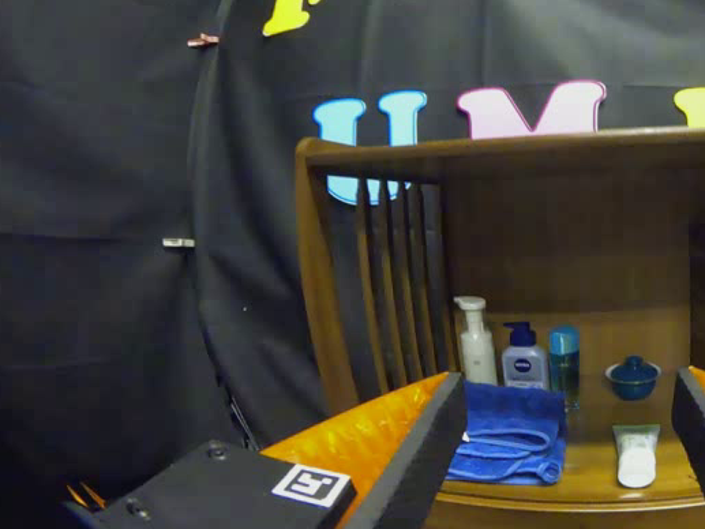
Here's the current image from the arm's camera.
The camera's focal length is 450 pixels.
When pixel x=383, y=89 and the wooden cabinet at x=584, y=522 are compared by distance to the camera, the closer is the wooden cabinet at x=584, y=522.
